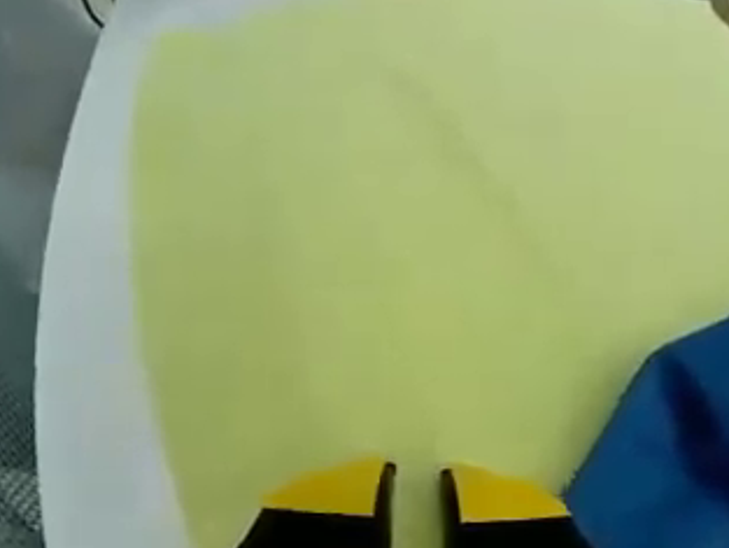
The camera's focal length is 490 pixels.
Input: I want to know how far pixel (553, 99) is from the camera. Round it.
Output: 21 cm
Input: Estimate the distance from the camera to pixel (630, 353). Round it.
Output: 14 cm
Input: Say the depth of pixel (238, 343). Round it.
Output: 16 cm
Input: Estimate the distance from the camera to pixel (585, 444). Round it.
Output: 13 cm
Input: Between pixel (471, 294) and pixel (390, 157), what's closest to the camera?
Output: pixel (471, 294)
Input: How much distance separates the camera from pixel (569, 507)? Round it.
Output: 11 cm
